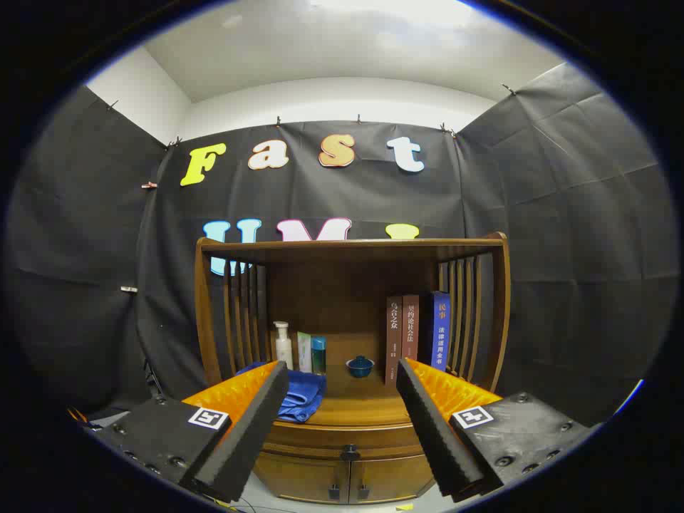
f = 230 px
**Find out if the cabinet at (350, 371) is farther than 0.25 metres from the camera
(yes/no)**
yes

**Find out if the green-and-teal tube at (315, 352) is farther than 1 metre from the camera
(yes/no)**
no

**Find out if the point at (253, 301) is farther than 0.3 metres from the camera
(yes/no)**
yes

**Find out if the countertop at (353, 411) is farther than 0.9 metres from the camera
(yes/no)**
no

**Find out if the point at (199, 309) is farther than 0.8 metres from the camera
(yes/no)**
no

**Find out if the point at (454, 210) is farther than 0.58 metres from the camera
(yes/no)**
yes

